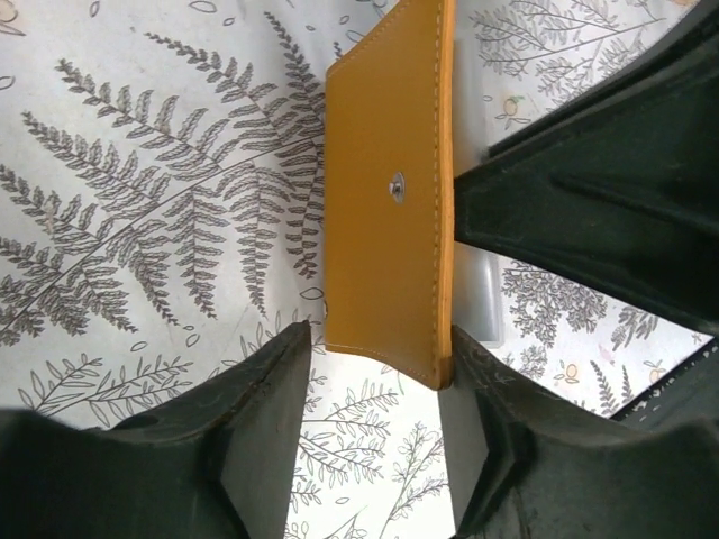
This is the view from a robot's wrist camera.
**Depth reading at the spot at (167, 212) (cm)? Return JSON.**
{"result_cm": 16.6}

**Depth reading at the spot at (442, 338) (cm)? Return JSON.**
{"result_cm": 12.2}

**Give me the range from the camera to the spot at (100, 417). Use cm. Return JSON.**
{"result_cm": 15.7}

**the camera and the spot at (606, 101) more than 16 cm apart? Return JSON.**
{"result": false}

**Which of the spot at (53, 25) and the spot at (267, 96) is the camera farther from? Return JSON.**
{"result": "spot at (267, 96)"}

